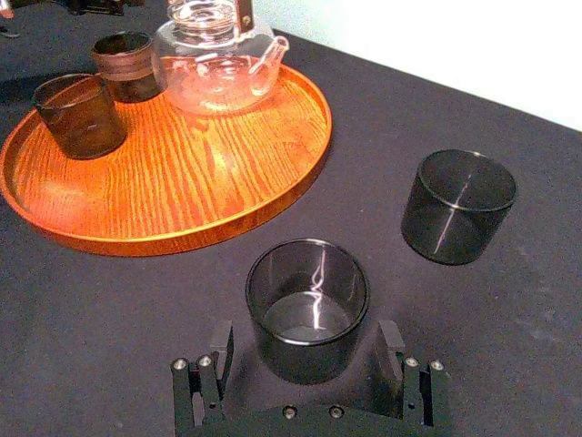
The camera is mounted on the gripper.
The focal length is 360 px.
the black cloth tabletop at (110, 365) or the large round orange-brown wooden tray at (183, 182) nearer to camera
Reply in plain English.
Between the black cloth tabletop at (110, 365) and the large round orange-brown wooden tray at (183, 182), the one closer to the camera is the black cloth tabletop.
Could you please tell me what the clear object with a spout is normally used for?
It is normally used for brewing and pouring tea.
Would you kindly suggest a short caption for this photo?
Robot gripper at a tea set
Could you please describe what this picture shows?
A black gripper is positioned around a dark glass cup on a dark surface, with another dark cup nearby and a round wooden tray holding a glass teapot and two more cups.
